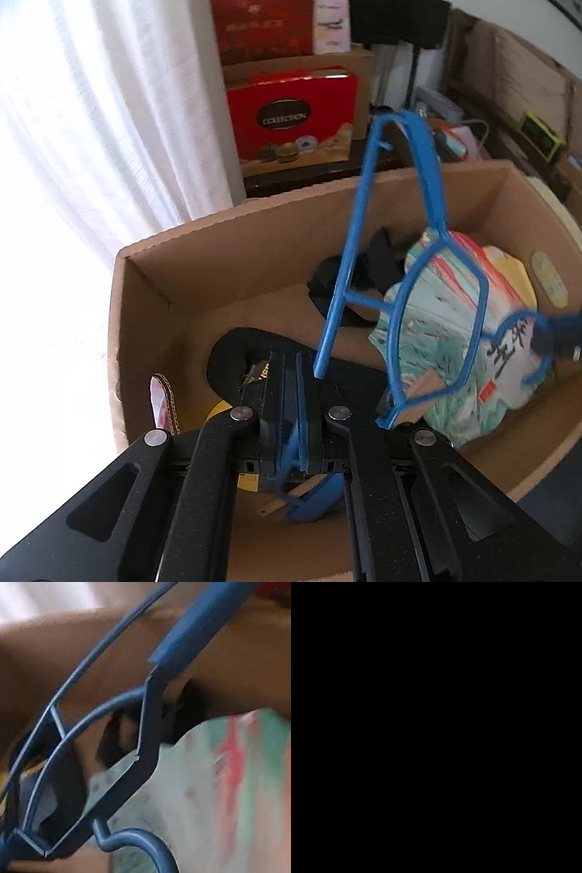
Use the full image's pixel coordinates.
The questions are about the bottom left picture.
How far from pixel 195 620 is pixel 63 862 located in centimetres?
16.6

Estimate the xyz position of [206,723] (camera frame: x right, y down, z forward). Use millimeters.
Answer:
(39, -3, 214)

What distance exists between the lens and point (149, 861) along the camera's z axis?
0.184 meters

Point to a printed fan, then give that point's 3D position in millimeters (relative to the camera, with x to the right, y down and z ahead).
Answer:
(250, 834), at (58, 57, 171)

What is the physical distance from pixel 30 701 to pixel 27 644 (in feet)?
0.294

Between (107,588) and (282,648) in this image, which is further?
(107,588)

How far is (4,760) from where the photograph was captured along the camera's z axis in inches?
13.42

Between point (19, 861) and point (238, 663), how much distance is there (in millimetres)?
202

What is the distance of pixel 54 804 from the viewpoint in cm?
26.6

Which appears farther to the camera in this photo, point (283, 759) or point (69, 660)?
point (69, 660)

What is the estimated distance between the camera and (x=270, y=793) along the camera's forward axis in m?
0.178

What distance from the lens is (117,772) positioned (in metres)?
0.224

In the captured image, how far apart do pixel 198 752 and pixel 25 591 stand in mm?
263

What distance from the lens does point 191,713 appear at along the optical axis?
230 millimetres

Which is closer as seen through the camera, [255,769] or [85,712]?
[255,769]

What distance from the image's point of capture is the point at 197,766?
205 mm

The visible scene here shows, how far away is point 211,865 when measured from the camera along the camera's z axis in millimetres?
171

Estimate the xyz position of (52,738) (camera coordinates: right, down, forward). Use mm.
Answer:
(-90, 9, 319)
